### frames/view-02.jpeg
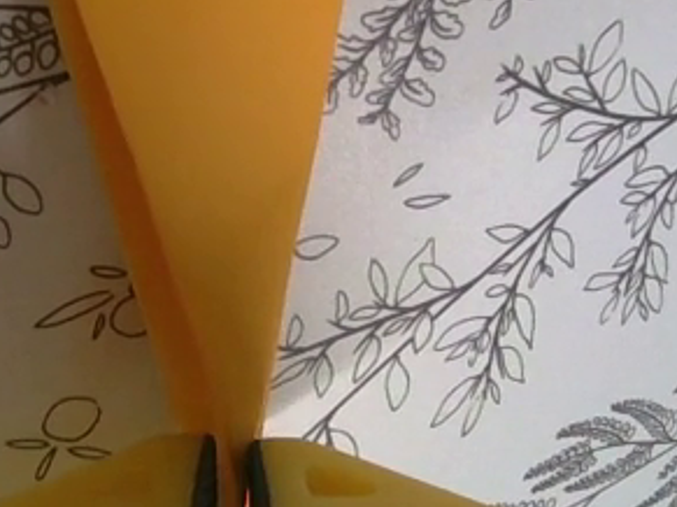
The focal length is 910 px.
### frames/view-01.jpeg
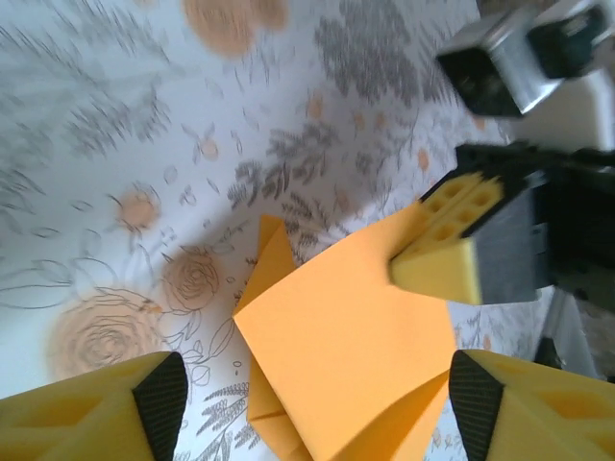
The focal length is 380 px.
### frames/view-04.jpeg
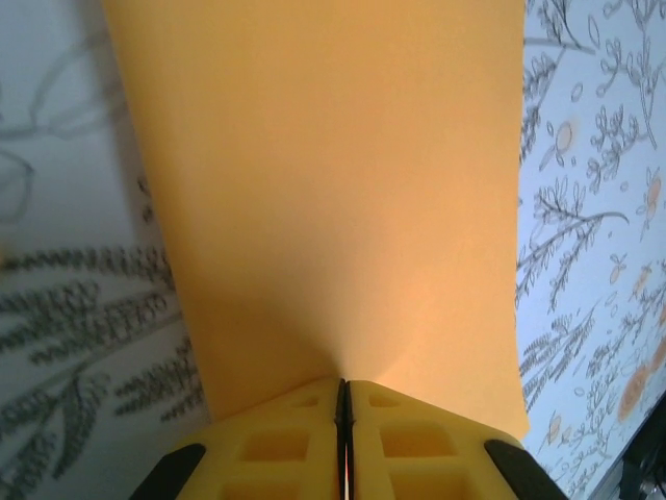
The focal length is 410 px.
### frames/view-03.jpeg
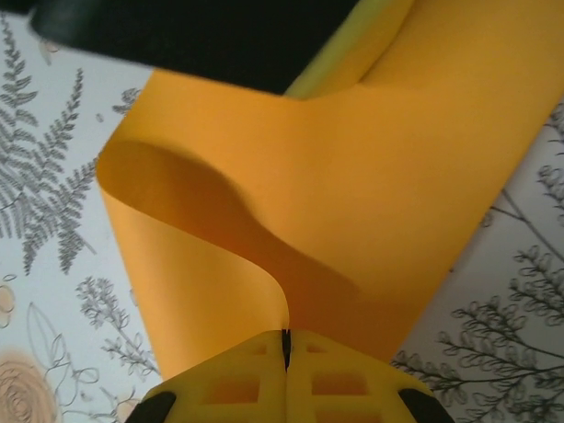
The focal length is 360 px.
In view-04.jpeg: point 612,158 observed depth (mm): 149
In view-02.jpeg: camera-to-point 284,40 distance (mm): 84
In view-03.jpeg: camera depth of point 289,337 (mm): 85
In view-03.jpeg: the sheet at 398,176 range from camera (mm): 90
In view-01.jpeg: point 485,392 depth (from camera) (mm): 76
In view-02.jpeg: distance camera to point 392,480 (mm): 82
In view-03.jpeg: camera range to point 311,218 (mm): 98
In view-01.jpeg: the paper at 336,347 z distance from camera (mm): 168
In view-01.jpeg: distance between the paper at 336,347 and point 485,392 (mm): 97
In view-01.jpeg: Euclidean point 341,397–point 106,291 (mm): 111
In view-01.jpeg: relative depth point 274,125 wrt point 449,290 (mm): 53
